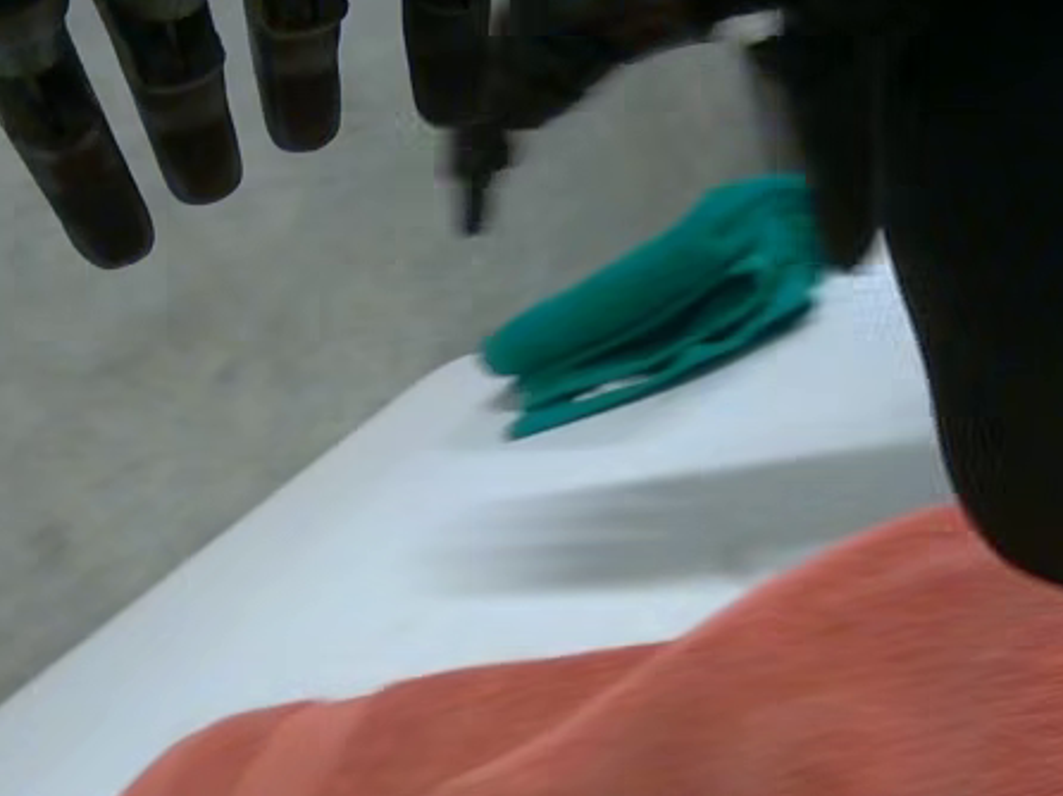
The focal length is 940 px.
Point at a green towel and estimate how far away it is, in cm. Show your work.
Pixel: (728, 277)
Edges: (626, 255), (696, 374)
Apparent span = √((696 − 626)² + (374 − 255)²) = 138 px
Actual span ≈ 8.5 cm
Distance = focal length × actual span / apparent span = 940 × 8.5 / 138 = 57.9 cm
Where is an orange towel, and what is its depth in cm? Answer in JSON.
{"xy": [918, 790], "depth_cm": 20.5}
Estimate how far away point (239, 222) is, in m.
0.819
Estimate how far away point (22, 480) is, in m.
0.662
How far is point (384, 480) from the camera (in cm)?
67.1
